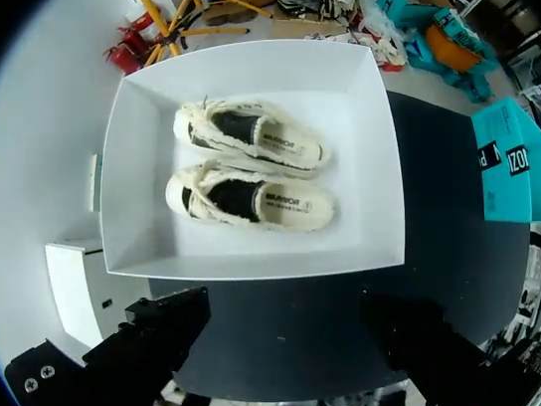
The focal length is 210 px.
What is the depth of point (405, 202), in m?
0.345
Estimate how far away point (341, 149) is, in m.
0.339
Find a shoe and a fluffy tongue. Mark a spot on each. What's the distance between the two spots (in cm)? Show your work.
Shoe: pixel (210, 191), depth: about 27.4 cm
Fluffy tongue: pixel (239, 126), depth: about 26.3 cm
Gap in the image plane: about 9.6 cm
Depth gap = 27.4 - 26.3 = 1.1 cm
Distance = sqrt(gap in the image plane^2 + depth gap^2) = sqrt(9.6^2 + 1.1^2) = 9.7 cm
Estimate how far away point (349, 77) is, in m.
0.278
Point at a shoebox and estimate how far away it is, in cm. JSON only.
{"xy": [327, 83], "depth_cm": 30.3}
